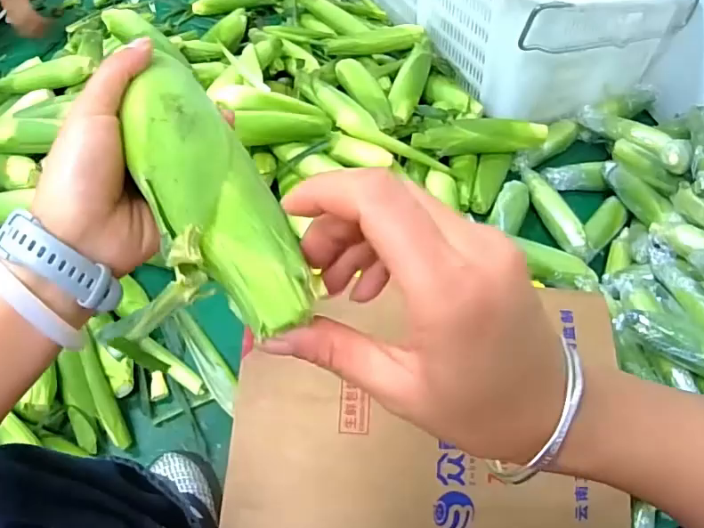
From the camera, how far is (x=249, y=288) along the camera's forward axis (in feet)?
0.604

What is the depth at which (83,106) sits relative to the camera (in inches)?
8.60

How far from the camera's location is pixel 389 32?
3.477 feet

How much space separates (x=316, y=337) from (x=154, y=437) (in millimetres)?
605

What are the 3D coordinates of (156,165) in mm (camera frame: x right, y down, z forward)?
(-77, -41, 209)

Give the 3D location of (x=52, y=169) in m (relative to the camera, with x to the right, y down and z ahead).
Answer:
(-0.126, -0.044, 0.208)

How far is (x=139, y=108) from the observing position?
0.225 meters

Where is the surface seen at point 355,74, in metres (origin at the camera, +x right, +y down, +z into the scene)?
(0.018, -0.355, 0.988)

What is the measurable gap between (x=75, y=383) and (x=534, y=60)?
2.978 ft

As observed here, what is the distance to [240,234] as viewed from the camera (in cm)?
18.8

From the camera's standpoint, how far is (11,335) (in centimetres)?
19.3

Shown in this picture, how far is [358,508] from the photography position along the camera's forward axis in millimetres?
478

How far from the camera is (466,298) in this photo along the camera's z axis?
162 mm

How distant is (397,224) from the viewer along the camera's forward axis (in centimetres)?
16.1
